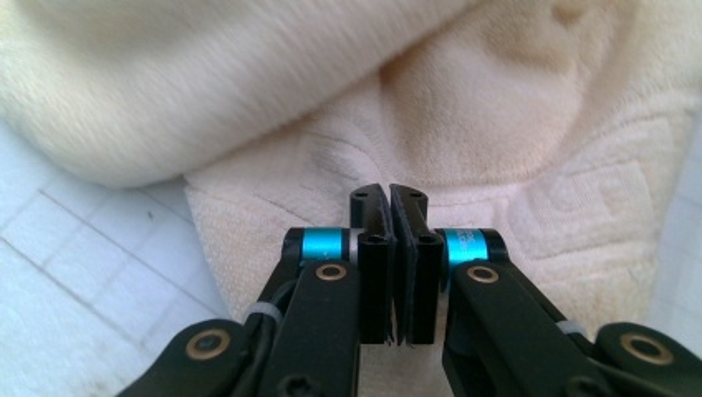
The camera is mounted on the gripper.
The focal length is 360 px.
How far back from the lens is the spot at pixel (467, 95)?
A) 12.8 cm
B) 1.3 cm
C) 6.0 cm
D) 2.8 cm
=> A
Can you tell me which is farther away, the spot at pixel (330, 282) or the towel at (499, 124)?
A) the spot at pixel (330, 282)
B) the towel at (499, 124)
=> B
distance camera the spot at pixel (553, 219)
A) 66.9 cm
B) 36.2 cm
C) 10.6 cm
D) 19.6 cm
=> C
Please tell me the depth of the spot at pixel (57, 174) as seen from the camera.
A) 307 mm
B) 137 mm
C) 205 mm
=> B
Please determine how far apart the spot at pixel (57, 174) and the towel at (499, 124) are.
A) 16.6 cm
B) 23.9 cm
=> A
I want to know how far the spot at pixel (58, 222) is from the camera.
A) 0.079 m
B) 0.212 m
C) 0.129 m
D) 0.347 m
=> C
